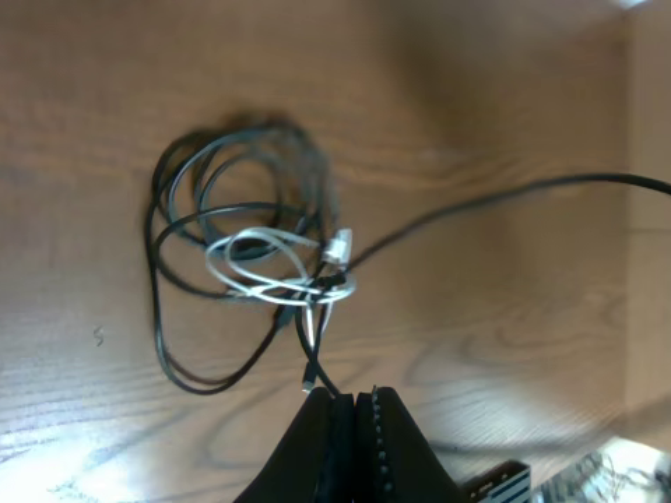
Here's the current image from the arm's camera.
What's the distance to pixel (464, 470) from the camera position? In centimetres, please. The distance between the lens and pixel (464, 470) is 58.0 centimetres.
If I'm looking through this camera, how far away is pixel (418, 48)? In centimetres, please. Looking through the camera, pixel (418, 48) is about 50.5 centimetres away.
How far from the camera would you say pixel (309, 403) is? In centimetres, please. From the viewpoint of this photo, pixel (309, 403) is 8.3 centimetres away.
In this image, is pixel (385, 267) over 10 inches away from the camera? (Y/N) Y.
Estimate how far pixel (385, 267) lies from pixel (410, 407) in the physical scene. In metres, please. Taking depth into account, pixel (410, 407) and pixel (385, 267) are 0.168 metres apart.
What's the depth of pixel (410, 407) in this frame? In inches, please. Pixel (410, 407) appears at a camera distance of 20.4 inches.
